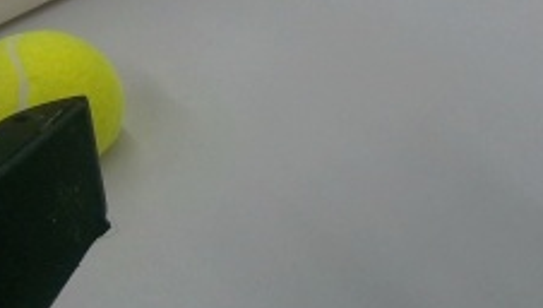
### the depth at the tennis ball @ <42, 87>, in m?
~0.221 meters.

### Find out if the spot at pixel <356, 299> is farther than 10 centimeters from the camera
Yep.

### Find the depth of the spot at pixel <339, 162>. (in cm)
~26.1 centimeters.

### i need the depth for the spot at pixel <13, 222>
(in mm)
~71 millimeters.

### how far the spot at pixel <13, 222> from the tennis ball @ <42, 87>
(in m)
~0.166 meters.

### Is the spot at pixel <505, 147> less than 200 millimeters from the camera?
Nope.

